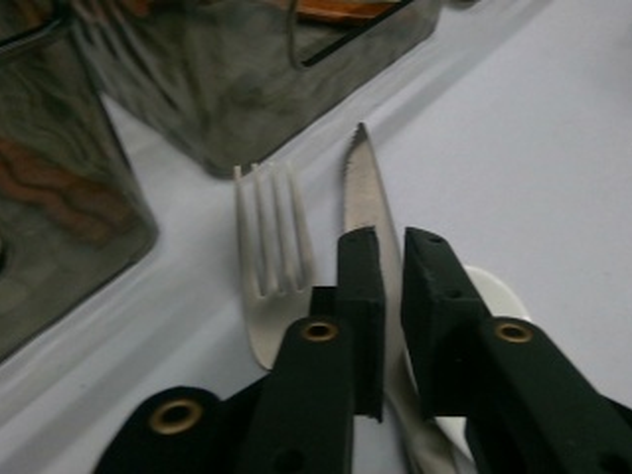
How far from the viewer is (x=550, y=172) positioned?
6.82 inches

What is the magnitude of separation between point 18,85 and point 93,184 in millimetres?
31

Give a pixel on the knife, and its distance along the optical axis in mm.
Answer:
(362, 182), 159 mm

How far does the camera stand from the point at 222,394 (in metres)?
0.121

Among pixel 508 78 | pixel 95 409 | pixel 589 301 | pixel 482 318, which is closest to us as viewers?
pixel 482 318

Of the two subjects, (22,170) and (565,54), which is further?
(565,54)

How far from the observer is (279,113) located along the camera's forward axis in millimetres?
156

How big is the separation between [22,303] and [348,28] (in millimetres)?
183

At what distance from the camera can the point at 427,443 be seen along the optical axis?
10.6cm

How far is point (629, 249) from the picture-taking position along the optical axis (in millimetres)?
154

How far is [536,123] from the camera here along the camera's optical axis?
0.189 metres

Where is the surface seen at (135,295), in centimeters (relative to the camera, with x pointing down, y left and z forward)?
(1.8, 5.6, 13.8)

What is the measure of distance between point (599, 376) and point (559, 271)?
0.037 meters

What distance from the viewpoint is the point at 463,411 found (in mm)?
76

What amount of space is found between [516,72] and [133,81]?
0.176m

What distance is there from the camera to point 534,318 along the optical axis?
0.138 meters

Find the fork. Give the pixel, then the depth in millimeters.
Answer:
(273,245), 148 millimeters

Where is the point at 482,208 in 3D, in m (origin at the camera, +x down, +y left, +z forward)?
(-0.011, -0.065, 0.162)

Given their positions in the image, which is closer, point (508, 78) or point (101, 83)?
point (101, 83)
